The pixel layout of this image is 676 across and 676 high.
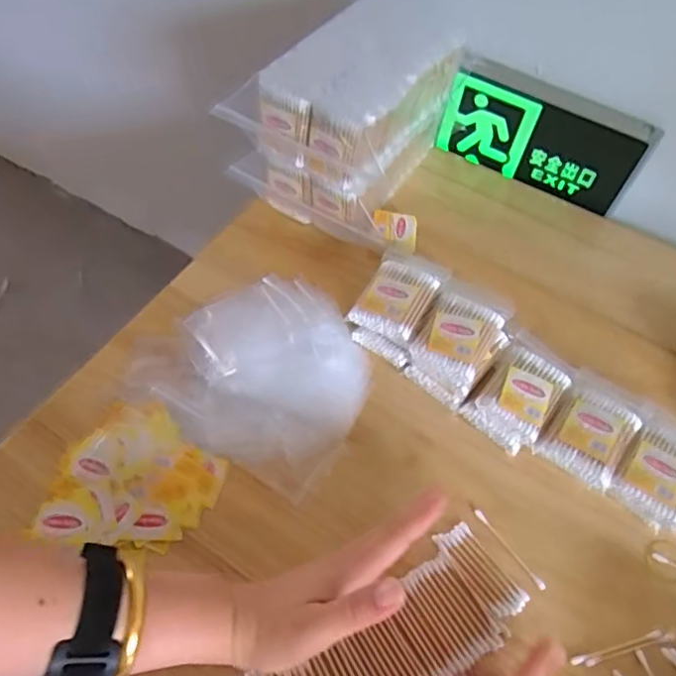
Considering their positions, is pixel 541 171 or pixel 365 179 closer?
pixel 365 179

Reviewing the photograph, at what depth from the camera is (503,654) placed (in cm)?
41.2

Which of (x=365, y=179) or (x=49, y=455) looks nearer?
(x=49, y=455)

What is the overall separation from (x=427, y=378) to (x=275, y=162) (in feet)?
0.839

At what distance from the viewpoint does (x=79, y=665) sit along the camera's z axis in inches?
12.10

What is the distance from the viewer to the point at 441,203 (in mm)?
670

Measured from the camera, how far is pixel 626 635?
16.44 inches

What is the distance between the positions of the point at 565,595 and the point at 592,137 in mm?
443

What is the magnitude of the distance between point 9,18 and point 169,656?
4.411ft

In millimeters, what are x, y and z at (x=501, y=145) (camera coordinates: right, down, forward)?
(183, -216, 661)

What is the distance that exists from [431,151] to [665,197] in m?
0.258

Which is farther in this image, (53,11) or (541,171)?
(53,11)

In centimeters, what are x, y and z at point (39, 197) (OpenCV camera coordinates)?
(-66.3, -31.1, 130.3)

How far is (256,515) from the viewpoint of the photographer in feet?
1.494

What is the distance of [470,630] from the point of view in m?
0.416

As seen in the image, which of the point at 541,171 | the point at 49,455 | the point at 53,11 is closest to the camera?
the point at 49,455

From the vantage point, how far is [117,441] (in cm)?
47.3

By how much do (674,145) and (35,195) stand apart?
1.244 meters

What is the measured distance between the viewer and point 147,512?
0.448 m

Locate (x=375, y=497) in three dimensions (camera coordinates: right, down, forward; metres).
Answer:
(0.030, 0.127, 0.468)

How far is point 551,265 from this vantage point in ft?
2.094

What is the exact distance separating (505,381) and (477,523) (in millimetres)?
119

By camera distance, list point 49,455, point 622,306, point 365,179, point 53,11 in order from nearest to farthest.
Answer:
point 49,455, point 365,179, point 622,306, point 53,11
